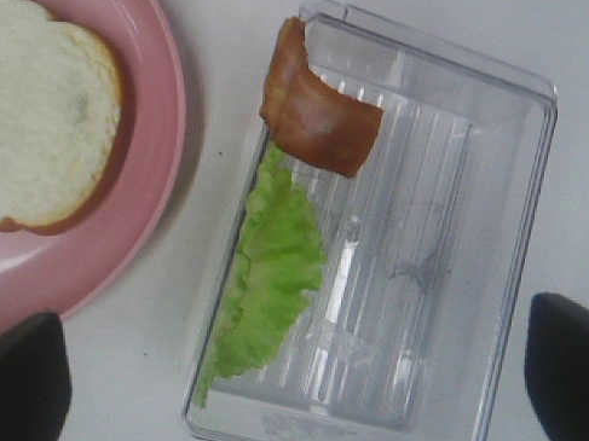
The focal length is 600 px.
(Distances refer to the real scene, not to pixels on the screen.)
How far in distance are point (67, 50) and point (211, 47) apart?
7.2 centimetres

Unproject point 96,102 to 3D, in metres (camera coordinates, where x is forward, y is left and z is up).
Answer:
(0.263, 0.087, 0.052)

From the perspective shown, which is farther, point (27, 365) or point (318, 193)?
point (318, 193)

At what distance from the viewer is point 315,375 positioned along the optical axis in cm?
31.3

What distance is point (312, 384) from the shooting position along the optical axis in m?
0.31

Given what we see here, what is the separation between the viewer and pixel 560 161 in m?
0.35

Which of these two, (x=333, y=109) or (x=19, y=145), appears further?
(x=333, y=109)

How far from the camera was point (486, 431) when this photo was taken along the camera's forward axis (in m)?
0.33

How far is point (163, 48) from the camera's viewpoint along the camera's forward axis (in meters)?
0.27

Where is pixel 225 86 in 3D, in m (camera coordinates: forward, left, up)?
(0.303, 0.035, 0.068)

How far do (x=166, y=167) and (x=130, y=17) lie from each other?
2.90 inches

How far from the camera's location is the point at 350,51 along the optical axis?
11.33 inches

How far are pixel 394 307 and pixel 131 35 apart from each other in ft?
0.63

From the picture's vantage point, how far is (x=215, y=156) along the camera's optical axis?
0.30 m

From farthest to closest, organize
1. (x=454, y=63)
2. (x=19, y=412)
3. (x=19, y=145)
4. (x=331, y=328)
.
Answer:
(x=331, y=328) > (x=454, y=63) > (x=19, y=145) > (x=19, y=412)

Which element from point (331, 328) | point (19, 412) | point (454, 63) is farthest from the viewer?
point (331, 328)

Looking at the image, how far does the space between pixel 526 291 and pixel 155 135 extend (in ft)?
0.72

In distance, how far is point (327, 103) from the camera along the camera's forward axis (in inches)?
12.11

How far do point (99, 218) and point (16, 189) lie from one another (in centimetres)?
3.8

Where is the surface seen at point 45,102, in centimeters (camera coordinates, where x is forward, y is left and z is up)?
(25.7, 10.6, 5.1)

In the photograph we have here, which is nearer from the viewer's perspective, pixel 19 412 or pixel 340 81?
pixel 19 412

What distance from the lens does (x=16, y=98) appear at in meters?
0.25
